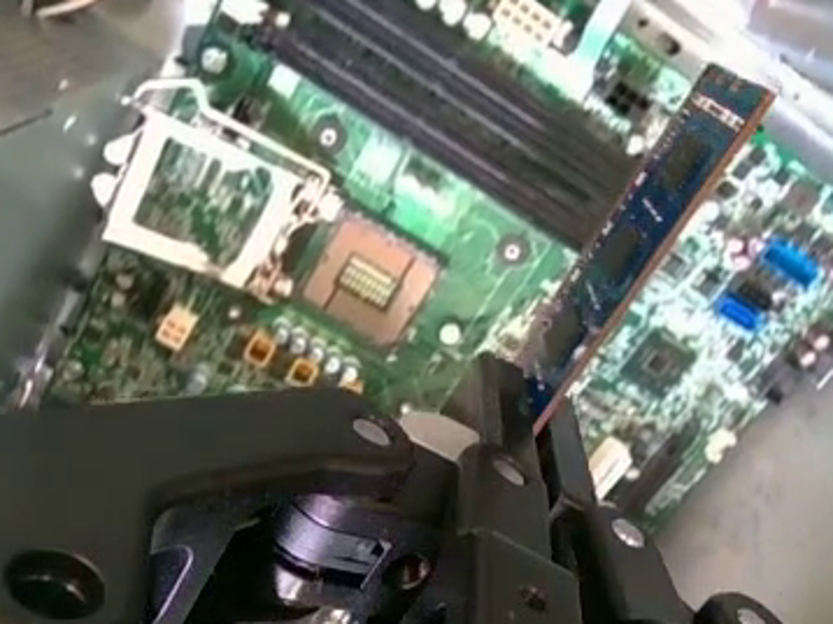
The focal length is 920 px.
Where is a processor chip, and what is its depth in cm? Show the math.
Location: (371, 282)
Opposite edges: (324, 252), (417, 309)
Apparent size = √((417 − 324)² + (309 − 252)²) = 109 px
Physical size ≈ 3.9 cm
Depth = focal length × physical size / apparent size = 920 × 3.9 / 109 = 32.9 cm
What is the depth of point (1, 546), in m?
0.070
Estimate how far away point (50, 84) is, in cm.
24.6
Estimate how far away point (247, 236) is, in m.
0.330
